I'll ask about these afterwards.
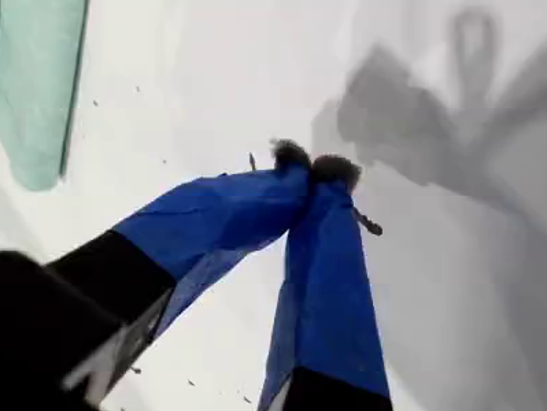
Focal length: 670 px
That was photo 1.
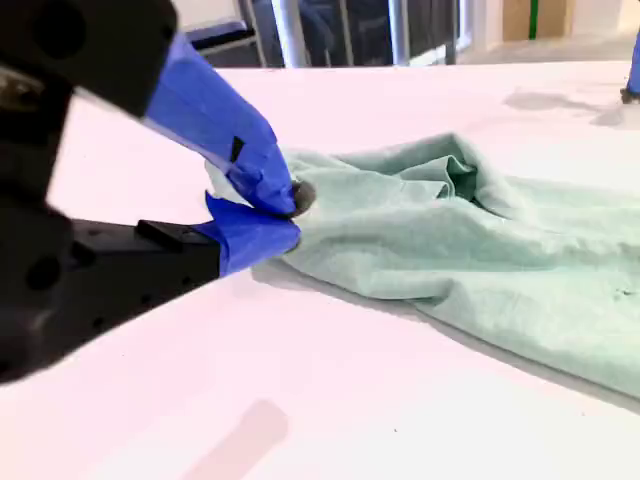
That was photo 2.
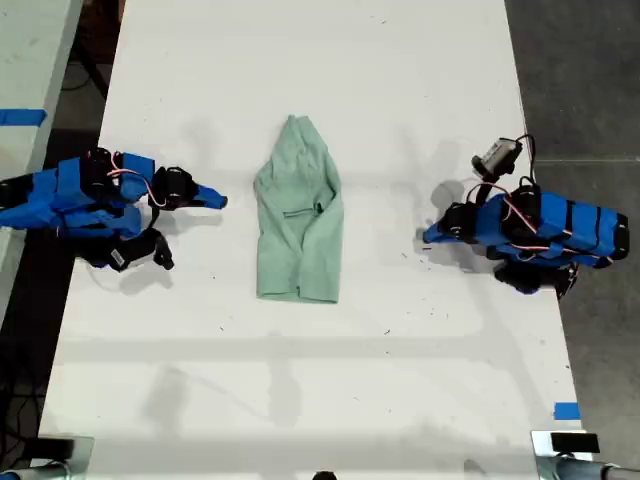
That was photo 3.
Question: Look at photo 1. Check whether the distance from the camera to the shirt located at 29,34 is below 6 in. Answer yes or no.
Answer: No.

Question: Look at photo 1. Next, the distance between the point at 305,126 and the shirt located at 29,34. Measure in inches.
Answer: Taking depth into account, the point at 305,126 and the shirt located at 29,34 are 6.2 in apart.

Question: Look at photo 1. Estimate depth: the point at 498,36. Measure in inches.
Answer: The estimated depth of the point at 498,36 from the camera is 5.2 in.

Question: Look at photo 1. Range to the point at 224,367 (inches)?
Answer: The z-distance from the camera to the point at 224,367 is 9.5 in.

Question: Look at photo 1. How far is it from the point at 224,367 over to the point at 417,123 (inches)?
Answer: The estimated distance from the point at 417,123 to the point at 224,367 is 5.1 in.

